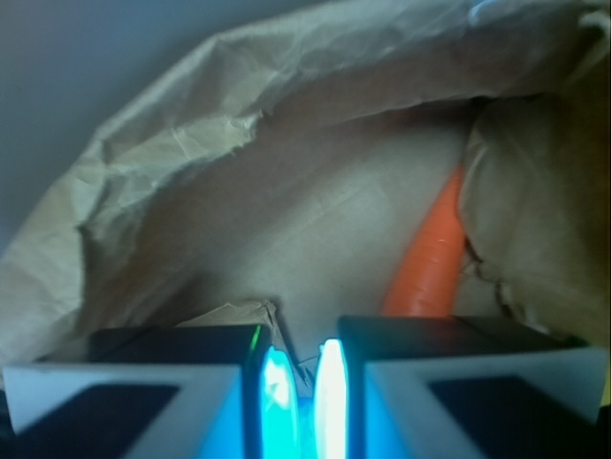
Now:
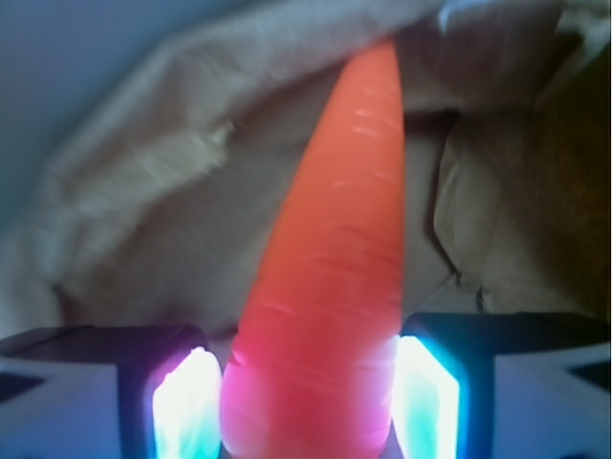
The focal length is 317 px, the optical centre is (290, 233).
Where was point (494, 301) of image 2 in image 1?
[514, 294]
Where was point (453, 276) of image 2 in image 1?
[473, 264]
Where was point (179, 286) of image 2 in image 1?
[206, 255]
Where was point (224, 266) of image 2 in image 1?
[248, 239]
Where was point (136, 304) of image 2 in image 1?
[166, 269]
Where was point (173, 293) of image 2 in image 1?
[200, 261]
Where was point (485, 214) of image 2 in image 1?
[508, 204]
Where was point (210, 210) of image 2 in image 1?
[239, 185]
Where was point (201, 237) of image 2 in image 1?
[228, 210]
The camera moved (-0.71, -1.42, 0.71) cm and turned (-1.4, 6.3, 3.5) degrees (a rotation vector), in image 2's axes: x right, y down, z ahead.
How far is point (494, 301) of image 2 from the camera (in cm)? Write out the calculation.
Match in image 1: (514, 294)
Lens distortion: too large to triangulate
Depth ≈ 15.1 cm
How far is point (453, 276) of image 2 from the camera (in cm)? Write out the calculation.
Match in image 1: (473, 264)
Lens distortion: small
Without the rotation = (473, 264) rotated by (1.4, -6.3, -3.5) degrees = (430, 245)
Disparity in y = 245 - 276 = -31 px
Pixels from centre = 245 - 233 = 12 px
Depth = (focal length * move down - pixels from centre * move ahead) / disparity = (317 * (-1.42) - 12 * 0.71) / (-31) = (-450.14 - 8.52) / (-31) = -458.66 / (-31) = 14.8 cm
